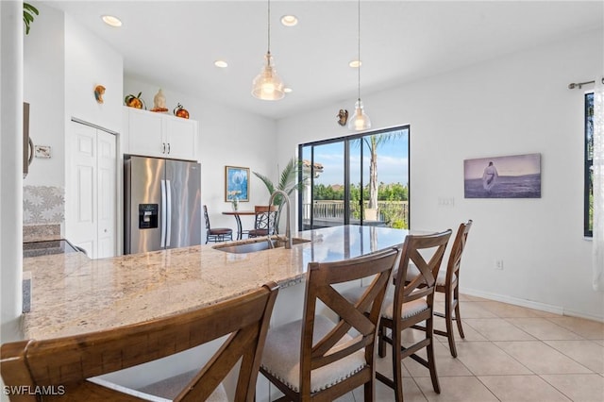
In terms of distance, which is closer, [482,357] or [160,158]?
[482,357]

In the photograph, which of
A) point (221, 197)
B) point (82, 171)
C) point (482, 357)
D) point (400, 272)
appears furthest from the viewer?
point (221, 197)

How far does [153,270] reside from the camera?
3.96 ft

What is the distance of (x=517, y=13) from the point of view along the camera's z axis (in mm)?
2557

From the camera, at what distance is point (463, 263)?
362 centimetres

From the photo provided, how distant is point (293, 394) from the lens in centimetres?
102

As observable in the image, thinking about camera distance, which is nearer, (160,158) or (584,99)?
(584,99)

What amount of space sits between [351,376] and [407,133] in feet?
12.6

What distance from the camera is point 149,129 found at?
367 cm

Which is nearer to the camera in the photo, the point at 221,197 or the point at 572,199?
the point at 572,199

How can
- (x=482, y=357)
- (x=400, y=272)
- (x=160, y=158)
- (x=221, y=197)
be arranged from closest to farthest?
(x=400, y=272), (x=482, y=357), (x=160, y=158), (x=221, y=197)

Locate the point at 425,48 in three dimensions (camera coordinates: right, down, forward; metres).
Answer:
(1.34, -1.66, 3.12)

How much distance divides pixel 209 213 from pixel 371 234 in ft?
11.3

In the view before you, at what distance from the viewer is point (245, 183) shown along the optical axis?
5.55 m

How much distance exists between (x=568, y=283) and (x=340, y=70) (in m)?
3.43

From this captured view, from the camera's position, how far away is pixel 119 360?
0.43 m

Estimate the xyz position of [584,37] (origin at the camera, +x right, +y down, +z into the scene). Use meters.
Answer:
(2.80, -1.62, 2.84)

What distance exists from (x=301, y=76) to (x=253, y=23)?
4.13 ft

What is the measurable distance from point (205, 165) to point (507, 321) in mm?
4622

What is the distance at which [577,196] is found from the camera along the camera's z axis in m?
2.87

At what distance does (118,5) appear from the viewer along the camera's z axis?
2453 mm

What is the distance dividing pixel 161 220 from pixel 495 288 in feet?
13.4

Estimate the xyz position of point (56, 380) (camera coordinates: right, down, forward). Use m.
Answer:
(-0.34, 0.25, 0.39)
